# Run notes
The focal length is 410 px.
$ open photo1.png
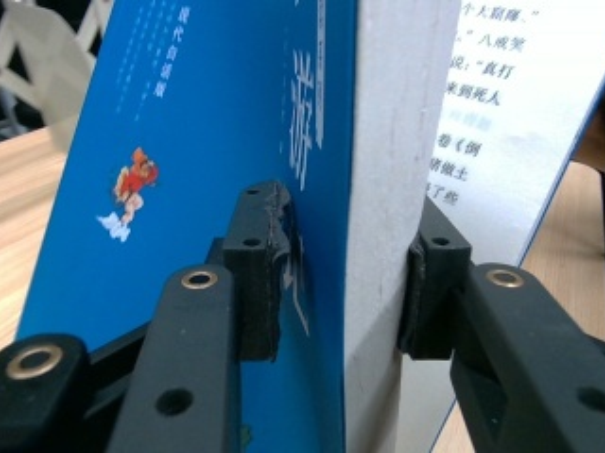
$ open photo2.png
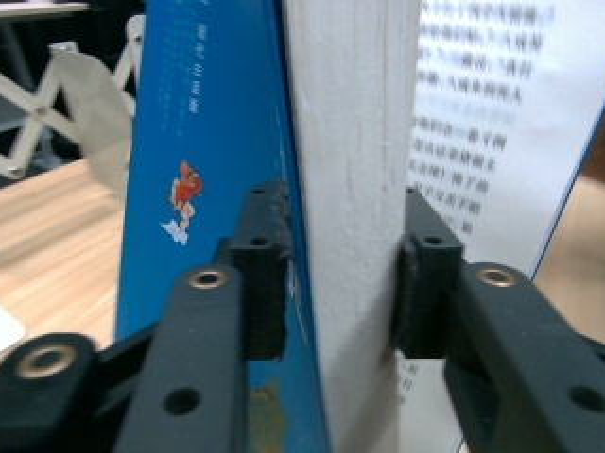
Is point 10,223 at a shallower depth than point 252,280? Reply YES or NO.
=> NO
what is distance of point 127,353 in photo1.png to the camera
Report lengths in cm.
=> Point 127,353 in photo1.png sits 7.3 cm from the camera.
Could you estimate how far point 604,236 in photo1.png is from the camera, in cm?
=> Along the camera's viewing axis, point 604,236 in photo1.png is 35.9 cm out.
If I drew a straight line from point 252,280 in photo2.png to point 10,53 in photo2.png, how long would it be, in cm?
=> The vector from point 252,280 in photo2.png to point 10,53 in photo2.png has a length of 240.9 cm.
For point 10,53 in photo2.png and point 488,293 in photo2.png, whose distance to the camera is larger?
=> Checking point 10,53 in photo2.png against point 488,293 in photo2.png, the farther from the camera turns out to be point 10,53 in photo2.png.
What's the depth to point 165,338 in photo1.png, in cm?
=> From the lens, point 165,338 in photo1.png is about 6.1 cm away.
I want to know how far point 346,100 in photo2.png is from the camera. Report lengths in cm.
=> The z-distance from the camera to point 346,100 in photo2.png is 6.9 cm.
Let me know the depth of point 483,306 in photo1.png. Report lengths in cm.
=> The distance from the camera to point 483,306 in photo1.png is 6.9 cm.
